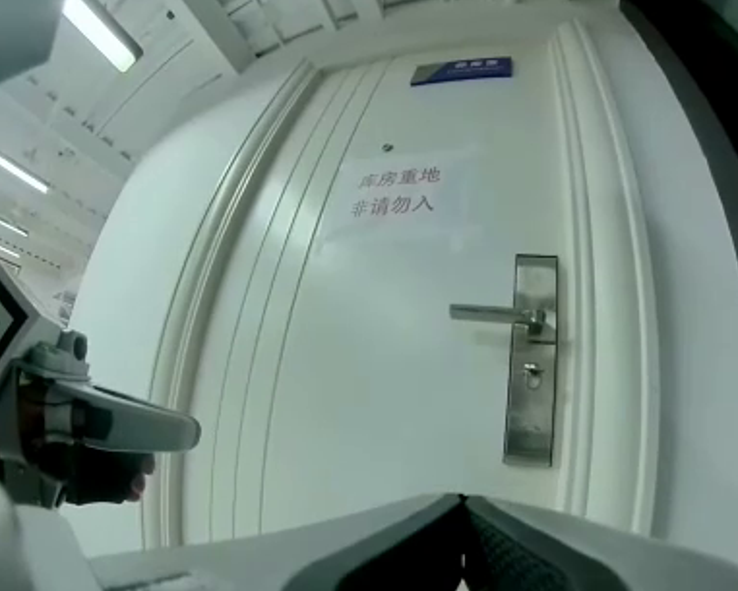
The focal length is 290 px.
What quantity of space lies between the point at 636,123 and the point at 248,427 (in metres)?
1.031

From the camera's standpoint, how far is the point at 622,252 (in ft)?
1.072

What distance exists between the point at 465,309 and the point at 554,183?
0.334m

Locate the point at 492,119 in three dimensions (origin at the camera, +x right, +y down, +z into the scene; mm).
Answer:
(261, -428, 612)

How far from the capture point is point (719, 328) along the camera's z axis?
22.8cm

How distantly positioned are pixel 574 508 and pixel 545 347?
0.231 meters

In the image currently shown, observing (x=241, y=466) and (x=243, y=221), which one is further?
(x=243, y=221)

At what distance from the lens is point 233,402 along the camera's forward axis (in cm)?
61.6

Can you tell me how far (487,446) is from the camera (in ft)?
1.177

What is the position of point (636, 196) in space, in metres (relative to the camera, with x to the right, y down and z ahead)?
(0.414, -0.185, 0.344)

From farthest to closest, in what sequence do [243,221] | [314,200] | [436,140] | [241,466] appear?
[243,221]
[314,200]
[436,140]
[241,466]

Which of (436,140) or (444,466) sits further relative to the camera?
(436,140)

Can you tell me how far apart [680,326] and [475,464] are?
1.227ft

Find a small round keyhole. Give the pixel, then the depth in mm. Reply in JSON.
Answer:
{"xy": [529, 371], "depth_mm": 363}

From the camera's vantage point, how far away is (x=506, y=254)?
18.17 inches

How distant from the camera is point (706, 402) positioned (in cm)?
20.5

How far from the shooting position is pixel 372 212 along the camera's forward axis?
63.3cm

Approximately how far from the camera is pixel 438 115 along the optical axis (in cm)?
68.9
